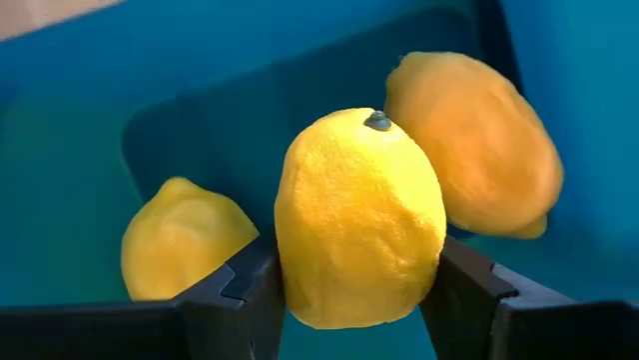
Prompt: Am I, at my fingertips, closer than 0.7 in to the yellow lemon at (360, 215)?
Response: no

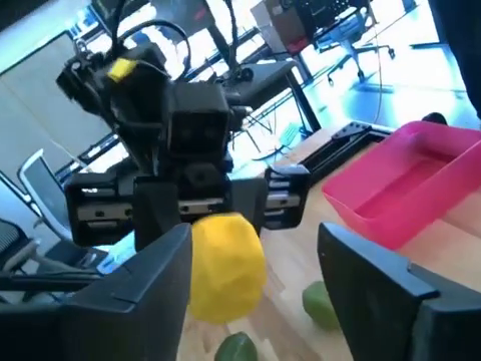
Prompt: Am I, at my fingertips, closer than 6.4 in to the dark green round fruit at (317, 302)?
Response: no

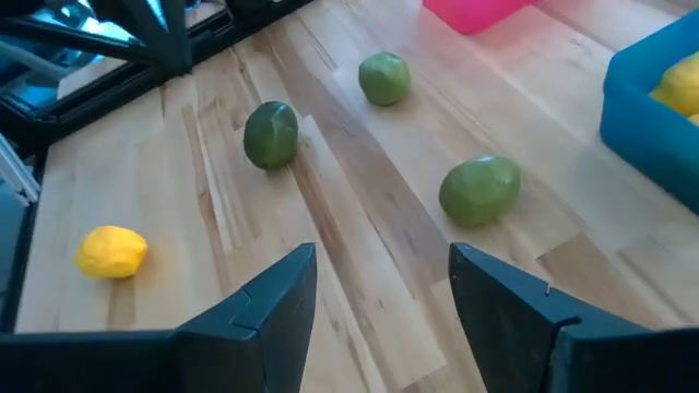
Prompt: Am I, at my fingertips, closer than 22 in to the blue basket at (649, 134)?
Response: yes

